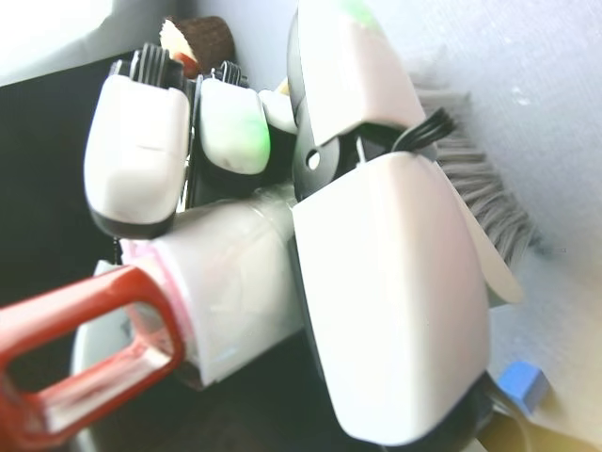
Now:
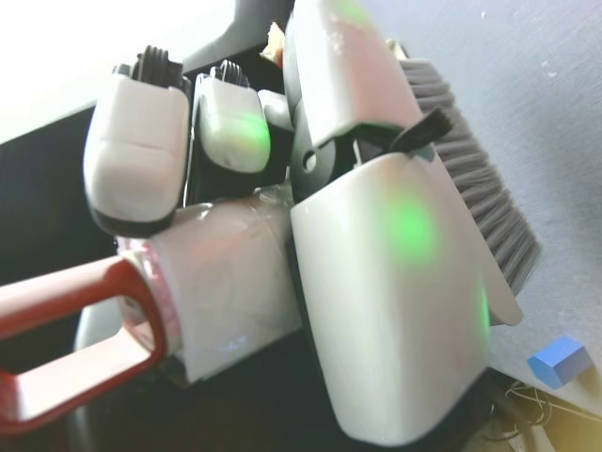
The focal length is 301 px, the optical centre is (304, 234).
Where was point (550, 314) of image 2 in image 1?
[506, 340]
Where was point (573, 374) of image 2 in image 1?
[535, 399]
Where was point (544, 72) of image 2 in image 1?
[515, 99]
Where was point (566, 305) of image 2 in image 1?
[524, 333]
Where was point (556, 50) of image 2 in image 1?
[530, 76]
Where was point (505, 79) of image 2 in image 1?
[466, 104]
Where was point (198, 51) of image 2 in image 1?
[61, 48]
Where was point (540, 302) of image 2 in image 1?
[495, 330]
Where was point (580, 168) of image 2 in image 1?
[550, 202]
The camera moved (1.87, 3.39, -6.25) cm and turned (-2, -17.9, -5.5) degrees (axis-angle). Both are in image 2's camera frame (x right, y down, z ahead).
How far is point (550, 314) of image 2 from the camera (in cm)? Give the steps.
In image 1: (506, 340)
Lens distortion: too large to triangulate
Depth by eye ≈ 25.3 cm
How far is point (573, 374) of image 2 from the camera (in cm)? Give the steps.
In image 1: (535, 399)
Lens distortion: too large to triangulate
Depth by eye ≈ 23.8 cm
